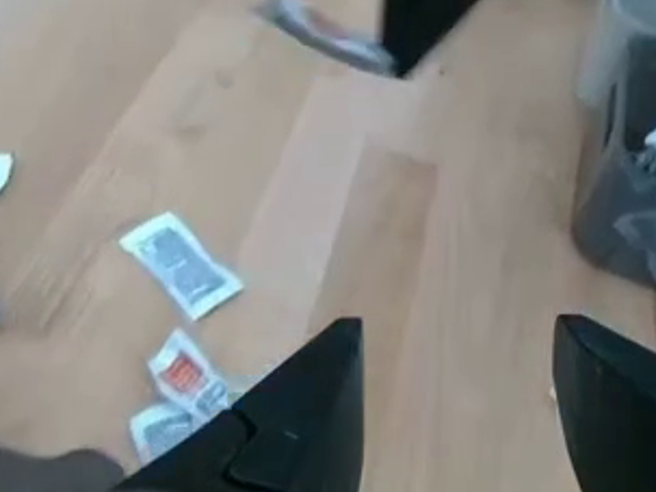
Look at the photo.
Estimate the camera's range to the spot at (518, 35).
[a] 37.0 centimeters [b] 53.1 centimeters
[b] 53.1 centimeters
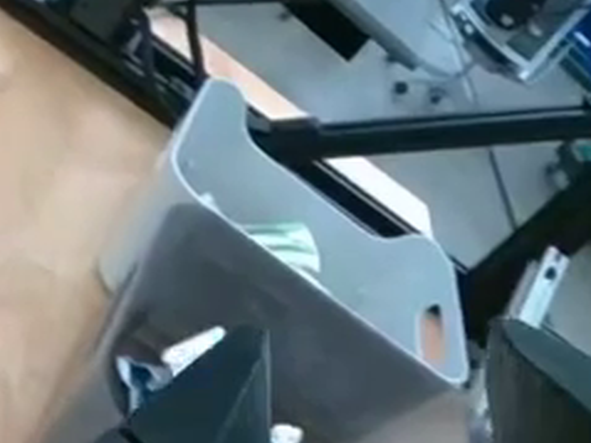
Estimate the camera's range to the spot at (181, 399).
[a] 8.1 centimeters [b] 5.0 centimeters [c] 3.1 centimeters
[a] 8.1 centimeters
